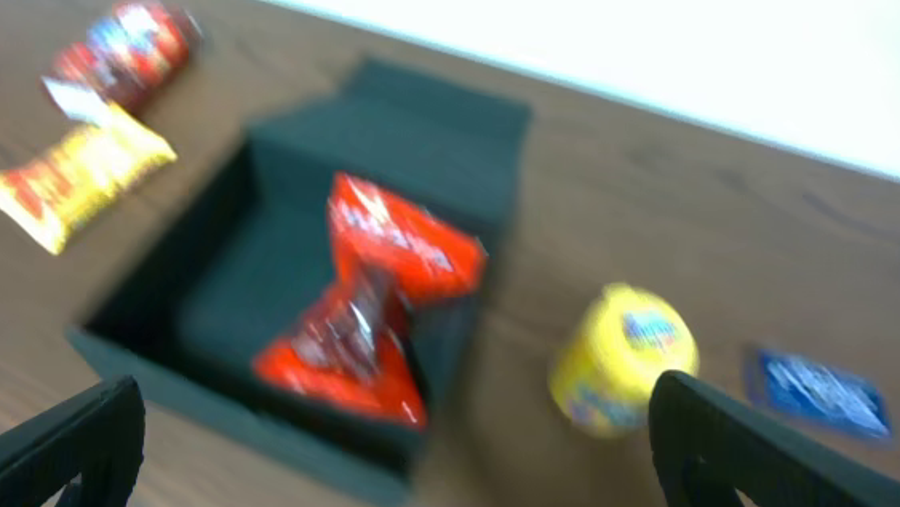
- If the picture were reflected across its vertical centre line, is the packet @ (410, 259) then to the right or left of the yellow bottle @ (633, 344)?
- right
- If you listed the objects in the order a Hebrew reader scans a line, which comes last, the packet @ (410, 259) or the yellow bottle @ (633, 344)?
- the packet
